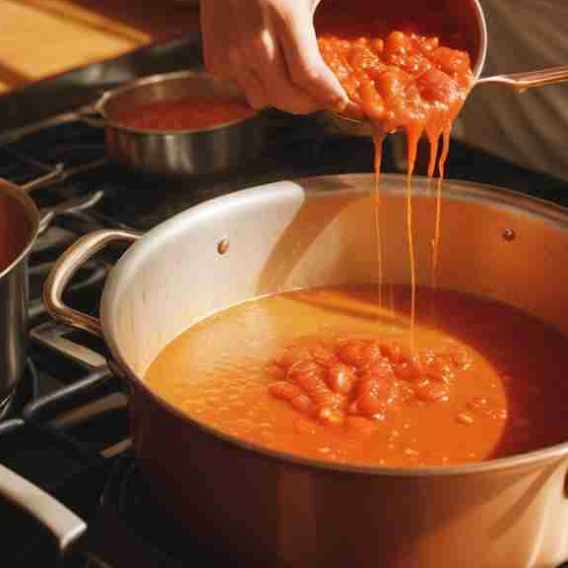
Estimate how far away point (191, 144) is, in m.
1.630
